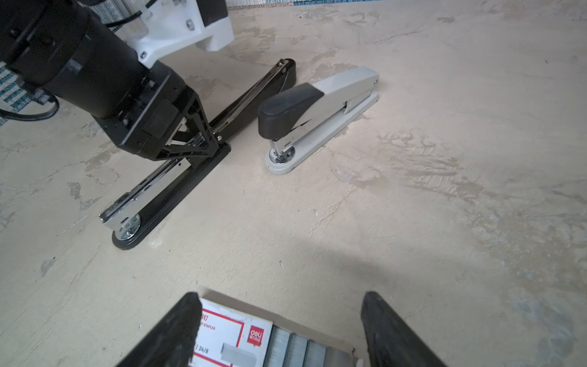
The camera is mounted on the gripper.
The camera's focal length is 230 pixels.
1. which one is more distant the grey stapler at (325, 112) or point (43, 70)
The grey stapler at (325, 112).
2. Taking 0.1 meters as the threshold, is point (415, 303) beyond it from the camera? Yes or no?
Yes.
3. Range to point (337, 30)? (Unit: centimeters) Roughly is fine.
37 centimeters.
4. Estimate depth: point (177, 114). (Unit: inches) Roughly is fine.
7 inches.
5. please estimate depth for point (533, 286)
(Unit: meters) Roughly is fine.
0.16 meters.
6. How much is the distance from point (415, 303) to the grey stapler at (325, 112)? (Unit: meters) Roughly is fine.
0.17 meters.
